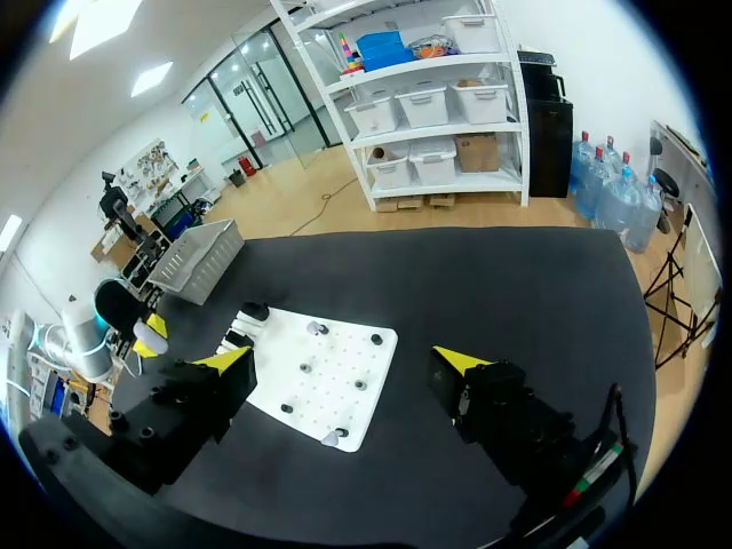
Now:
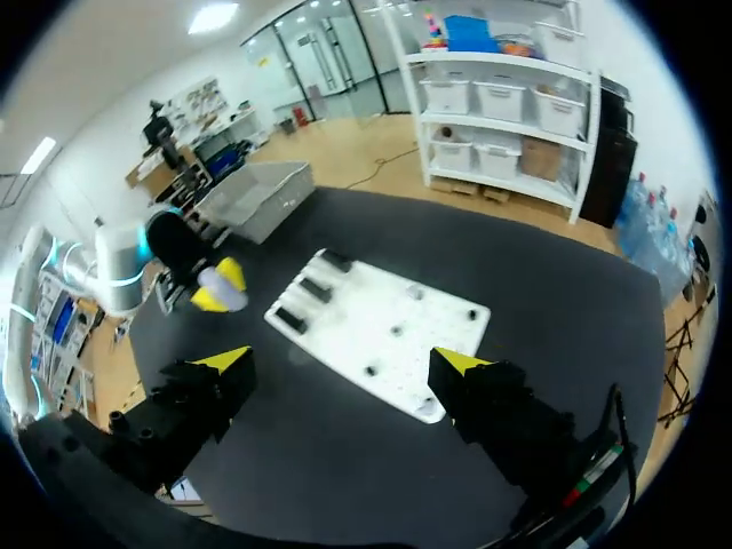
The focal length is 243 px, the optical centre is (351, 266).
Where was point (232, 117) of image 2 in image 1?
[183, 177]
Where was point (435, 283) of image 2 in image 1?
[344, 313]
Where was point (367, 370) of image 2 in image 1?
[283, 407]
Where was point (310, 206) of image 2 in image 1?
[240, 262]
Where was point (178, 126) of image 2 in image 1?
[133, 194]
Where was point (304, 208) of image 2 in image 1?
[235, 265]
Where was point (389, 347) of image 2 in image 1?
[301, 383]
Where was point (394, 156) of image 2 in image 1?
[338, 188]
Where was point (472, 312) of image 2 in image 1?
[377, 337]
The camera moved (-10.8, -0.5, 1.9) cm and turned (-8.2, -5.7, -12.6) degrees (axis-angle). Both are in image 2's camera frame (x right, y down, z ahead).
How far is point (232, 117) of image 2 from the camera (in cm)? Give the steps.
Match in image 1: (183, 177)
Lens distortion: too large to triangulate
Depth by eye ≈ 332.8 cm
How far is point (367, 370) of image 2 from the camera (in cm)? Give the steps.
Match in image 1: (283, 407)
Lens distortion: too large to triangulate
Depth by eye ≈ 26.5 cm
